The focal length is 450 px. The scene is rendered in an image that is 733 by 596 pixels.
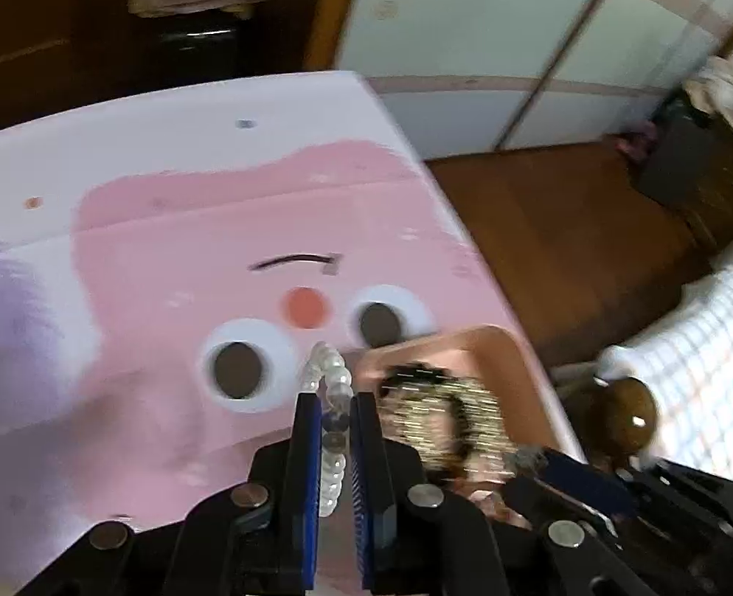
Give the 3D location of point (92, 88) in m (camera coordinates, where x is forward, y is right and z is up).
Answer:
(1.190, -0.894, 0.700)

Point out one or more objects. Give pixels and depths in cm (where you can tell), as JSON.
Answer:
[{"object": "pink tray", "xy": [484, 344], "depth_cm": 34.6}, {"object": "white pearl bracelet", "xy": [330, 383]}]

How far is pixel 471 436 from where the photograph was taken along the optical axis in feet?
1.012

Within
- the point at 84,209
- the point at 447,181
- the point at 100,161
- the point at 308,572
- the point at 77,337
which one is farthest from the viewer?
the point at 447,181

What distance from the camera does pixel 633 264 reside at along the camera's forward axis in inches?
61.95

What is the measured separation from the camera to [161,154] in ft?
1.198

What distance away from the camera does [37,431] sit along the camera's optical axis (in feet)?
0.774

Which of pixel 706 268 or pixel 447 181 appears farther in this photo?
pixel 706 268

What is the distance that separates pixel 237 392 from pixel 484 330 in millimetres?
183

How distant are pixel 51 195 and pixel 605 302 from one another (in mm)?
1565

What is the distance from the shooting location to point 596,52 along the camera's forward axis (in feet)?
3.961

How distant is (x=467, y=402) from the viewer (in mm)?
319

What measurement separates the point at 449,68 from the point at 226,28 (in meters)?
0.563

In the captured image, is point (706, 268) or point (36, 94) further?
point (706, 268)

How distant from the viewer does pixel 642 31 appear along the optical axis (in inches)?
46.28

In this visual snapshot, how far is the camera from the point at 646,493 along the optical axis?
0.168 m

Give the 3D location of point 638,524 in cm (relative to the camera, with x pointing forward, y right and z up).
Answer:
(16.7, 13.1, -10.5)

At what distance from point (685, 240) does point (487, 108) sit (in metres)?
1.347
